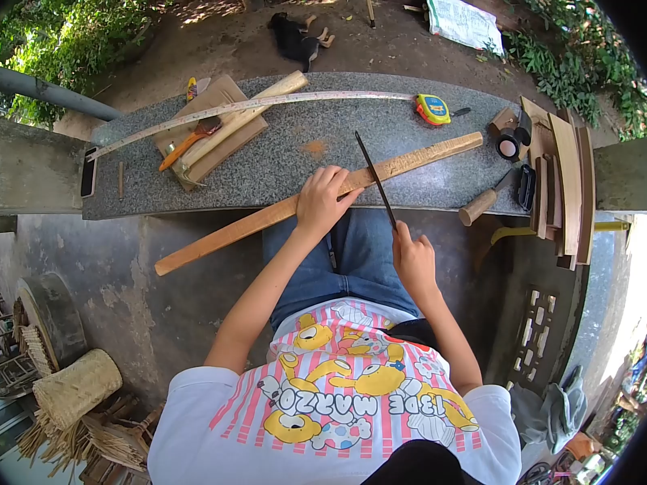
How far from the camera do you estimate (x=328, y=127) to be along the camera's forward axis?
454 millimetres

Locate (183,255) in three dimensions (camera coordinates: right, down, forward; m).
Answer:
(-0.282, 0.026, 0.443)

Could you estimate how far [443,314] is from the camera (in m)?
0.368

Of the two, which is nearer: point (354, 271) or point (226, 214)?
point (354, 271)

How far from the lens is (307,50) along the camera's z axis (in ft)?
4.342

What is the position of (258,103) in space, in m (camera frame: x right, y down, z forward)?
(-0.116, -0.261, 0.400)

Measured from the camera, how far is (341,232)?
0.569 meters

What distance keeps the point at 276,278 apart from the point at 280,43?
68.75 inches

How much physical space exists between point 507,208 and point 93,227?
6.568 ft

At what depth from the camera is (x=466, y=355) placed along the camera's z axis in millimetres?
357

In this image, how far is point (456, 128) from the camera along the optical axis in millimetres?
445

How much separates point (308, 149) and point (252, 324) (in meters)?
0.338

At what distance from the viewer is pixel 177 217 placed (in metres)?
1.050

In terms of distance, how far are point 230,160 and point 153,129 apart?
0.611 feet

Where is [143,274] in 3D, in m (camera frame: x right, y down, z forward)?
(-0.985, 0.174, 1.092)

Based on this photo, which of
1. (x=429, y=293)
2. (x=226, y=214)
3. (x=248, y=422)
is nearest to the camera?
(x=248, y=422)

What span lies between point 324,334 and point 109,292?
1539mm

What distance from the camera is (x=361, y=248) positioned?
532 mm

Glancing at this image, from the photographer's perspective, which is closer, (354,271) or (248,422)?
(248,422)

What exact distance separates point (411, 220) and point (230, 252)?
82.7 cm

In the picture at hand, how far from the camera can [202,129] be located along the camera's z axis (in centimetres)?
39.1

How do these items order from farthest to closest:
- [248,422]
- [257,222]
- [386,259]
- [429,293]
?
[386,259]
[257,222]
[429,293]
[248,422]

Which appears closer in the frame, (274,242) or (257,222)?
(257,222)
